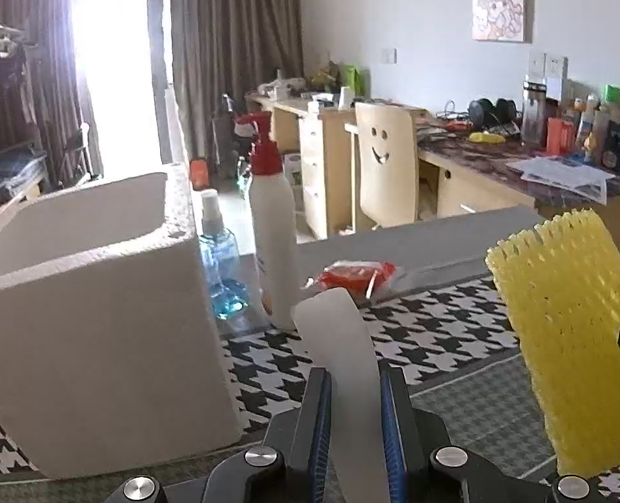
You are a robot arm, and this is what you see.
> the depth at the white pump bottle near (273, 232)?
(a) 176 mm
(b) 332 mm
b
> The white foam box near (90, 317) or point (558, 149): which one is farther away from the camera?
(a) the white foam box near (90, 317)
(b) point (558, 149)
b
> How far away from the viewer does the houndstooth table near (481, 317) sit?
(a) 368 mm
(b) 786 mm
a
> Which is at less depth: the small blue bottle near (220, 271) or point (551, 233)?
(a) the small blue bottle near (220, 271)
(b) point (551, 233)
b
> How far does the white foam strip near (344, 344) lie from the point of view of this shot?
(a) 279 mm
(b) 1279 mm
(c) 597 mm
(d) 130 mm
d
